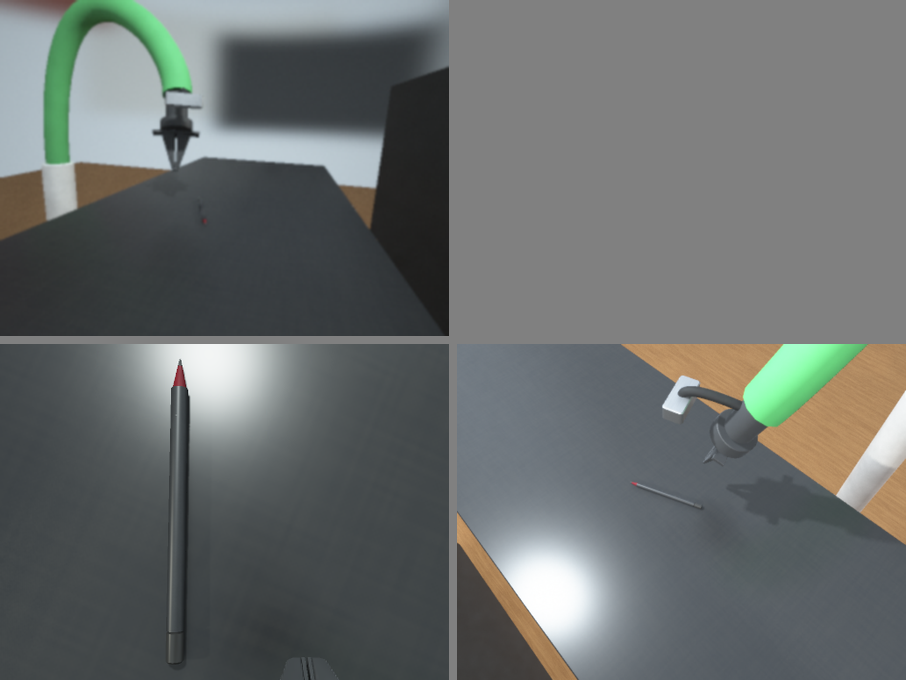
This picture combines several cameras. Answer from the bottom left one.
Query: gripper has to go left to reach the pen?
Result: Yes.
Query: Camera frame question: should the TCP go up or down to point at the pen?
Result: Up.
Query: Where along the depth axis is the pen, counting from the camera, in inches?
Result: 7.3 inches.
